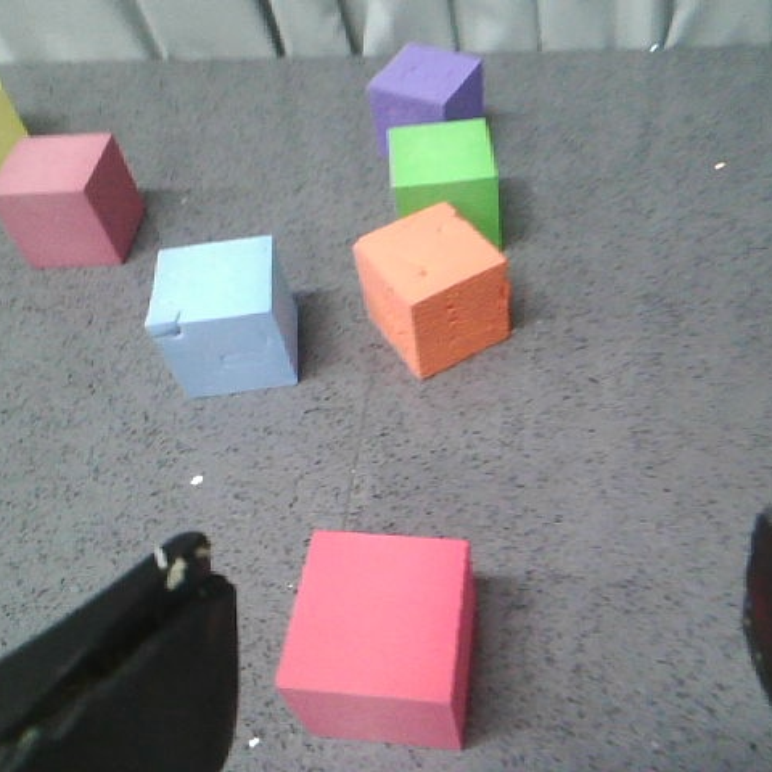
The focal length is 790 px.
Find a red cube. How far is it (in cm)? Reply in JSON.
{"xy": [380, 634], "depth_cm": 28.6}
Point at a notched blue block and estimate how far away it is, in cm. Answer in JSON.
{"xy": [221, 312], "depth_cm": 40.1}
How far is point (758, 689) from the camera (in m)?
0.32
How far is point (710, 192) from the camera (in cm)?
53.3
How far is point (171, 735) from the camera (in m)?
0.10
